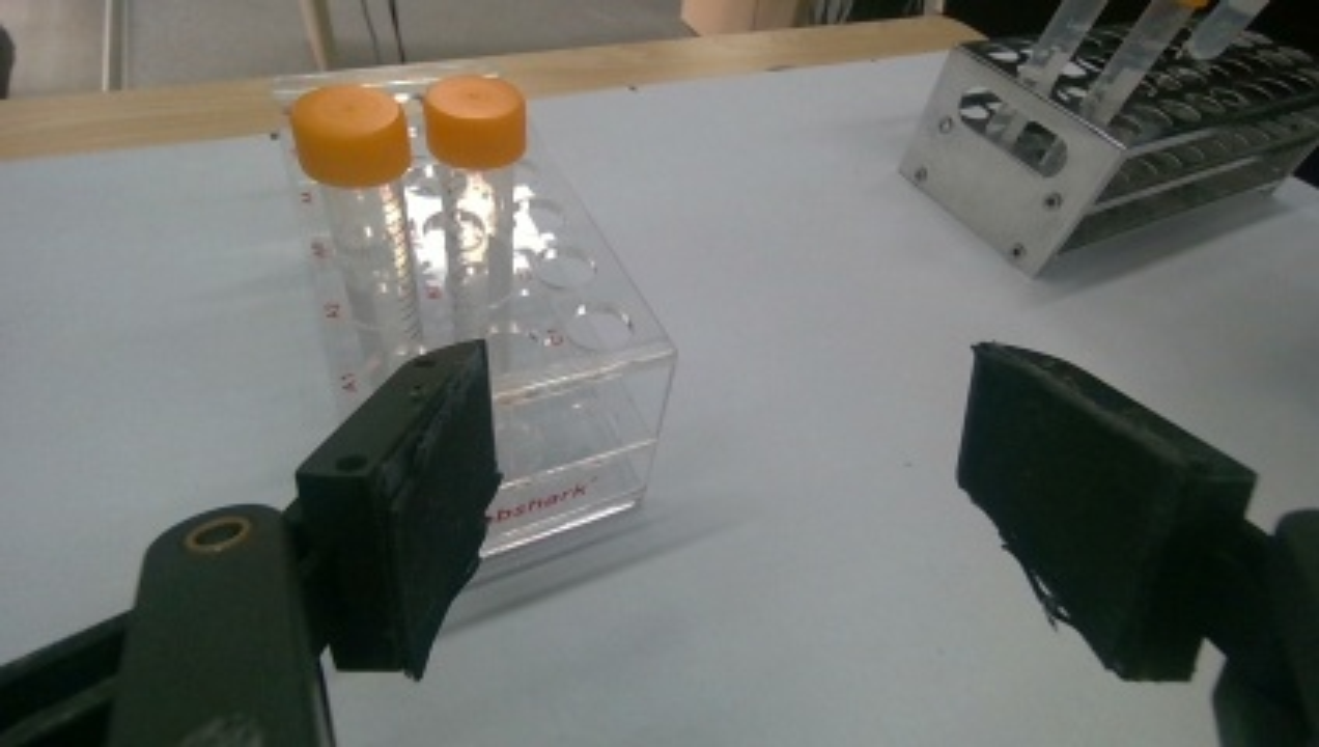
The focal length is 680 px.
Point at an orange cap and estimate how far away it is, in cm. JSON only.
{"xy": [349, 122], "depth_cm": 12.7}
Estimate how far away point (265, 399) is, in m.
0.227
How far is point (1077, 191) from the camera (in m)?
0.304
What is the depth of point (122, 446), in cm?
20.9
